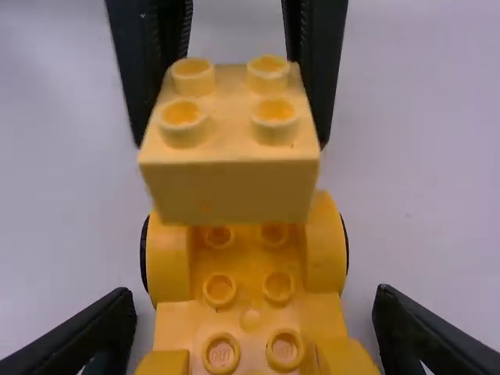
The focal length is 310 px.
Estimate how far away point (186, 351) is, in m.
0.070
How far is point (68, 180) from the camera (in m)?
0.136
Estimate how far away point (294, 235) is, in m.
0.086
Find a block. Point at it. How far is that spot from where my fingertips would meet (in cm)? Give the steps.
Where the fingertips would meet: pixel (253, 303), depth ~ 9.5 cm
Block: pixel (230, 151), depth ~ 5.6 cm
Ahead = object depth - fingertip depth = 5.6 - 9.5 = -3.9 cm
Right of the fingertips ~ -0.4 cm
Down from the fingertips ~ -4.2 cm
Straight-line distance = sqrt(ahead**2 + right**2 + down**2) = sqrt((-3.9)**2 + (-0.4)**2 + (-4.2)**2) = 5.7 cm
